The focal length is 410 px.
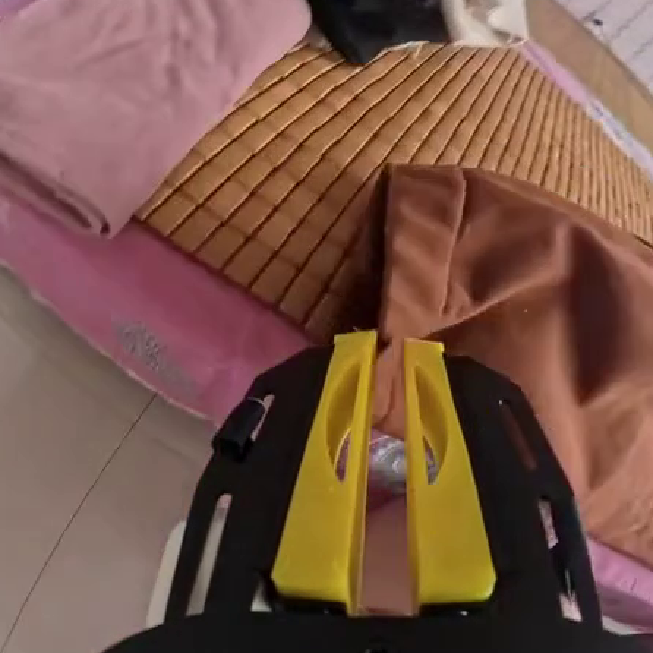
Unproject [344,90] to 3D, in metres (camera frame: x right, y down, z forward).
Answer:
(0.013, -0.277, 0.443)

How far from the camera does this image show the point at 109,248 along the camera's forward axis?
300mm

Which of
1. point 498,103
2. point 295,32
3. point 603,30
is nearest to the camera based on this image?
point 295,32

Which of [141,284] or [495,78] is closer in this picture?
[141,284]

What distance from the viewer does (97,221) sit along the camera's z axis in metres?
0.260

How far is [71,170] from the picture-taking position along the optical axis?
0.244m

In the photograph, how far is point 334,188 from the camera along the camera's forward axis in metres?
0.373

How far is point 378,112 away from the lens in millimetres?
446

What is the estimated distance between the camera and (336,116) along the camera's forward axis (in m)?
0.417

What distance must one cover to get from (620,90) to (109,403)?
1.734 m

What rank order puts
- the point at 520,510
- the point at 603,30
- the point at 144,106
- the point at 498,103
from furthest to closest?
the point at 603,30
the point at 498,103
the point at 144,106
the point at 520,510

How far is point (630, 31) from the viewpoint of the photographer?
1.267m

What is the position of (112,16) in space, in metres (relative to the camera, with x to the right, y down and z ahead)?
(-0.212, -0.283, 0.299)

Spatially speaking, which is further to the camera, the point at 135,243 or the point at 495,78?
the point at 495,78

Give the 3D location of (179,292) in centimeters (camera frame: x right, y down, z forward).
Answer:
(-11.2, -2.6, 30.7)

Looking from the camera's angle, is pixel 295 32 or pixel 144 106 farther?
pixel 295 32

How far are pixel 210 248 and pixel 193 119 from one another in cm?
10.9

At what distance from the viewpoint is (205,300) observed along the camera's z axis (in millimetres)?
308

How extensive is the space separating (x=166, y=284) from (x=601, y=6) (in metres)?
2.186

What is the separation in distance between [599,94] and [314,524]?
133.9 centimetres

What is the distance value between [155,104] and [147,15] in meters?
0.126

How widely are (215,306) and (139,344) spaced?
0.137 meters

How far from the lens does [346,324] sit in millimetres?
319
